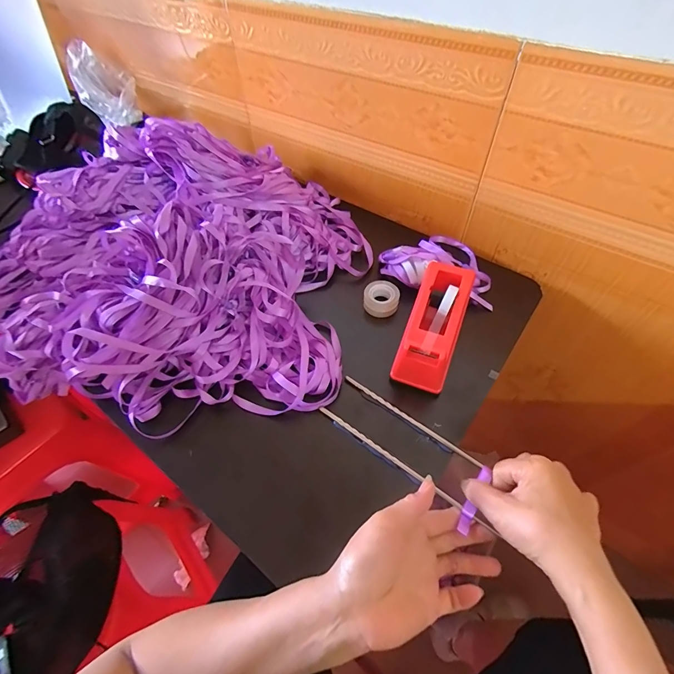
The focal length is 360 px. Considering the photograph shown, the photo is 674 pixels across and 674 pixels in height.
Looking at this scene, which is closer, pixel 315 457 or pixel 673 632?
pixel 315 457

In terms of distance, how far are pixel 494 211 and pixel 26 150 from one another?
912mm

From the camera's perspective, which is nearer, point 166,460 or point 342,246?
point 166,460

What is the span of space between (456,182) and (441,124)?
0.266 feet

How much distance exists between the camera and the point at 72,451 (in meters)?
0.790

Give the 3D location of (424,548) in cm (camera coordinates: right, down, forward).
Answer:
(7.7, 18.5, 31.3)

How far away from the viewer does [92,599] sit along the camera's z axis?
54.6cm

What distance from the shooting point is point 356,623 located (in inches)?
10.05

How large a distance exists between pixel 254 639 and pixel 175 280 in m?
0.342

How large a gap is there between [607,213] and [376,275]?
29.8 cm

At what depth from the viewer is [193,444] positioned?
397 millimetres

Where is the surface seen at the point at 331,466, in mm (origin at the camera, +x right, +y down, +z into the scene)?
(-6, 139, 383)

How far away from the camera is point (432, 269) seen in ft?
1.462

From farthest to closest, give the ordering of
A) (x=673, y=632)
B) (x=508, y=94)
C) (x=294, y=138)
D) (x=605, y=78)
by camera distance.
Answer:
(x=673, y=632), (x=294, y=138), (x=508, y=94), (x=605, y=78)

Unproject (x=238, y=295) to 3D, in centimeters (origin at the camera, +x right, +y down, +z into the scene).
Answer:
(-12.3, -5.2, 44.7)

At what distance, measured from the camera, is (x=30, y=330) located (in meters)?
0.448

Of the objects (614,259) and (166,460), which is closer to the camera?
(166,460)

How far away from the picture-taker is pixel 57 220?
1.632 feet

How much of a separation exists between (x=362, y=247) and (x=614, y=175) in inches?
12.57

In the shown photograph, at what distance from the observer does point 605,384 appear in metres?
0.607

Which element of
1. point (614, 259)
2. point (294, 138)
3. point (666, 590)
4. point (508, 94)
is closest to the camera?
point (508, 94)

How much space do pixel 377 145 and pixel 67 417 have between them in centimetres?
84.2

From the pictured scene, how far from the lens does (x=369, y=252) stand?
556 millimetres
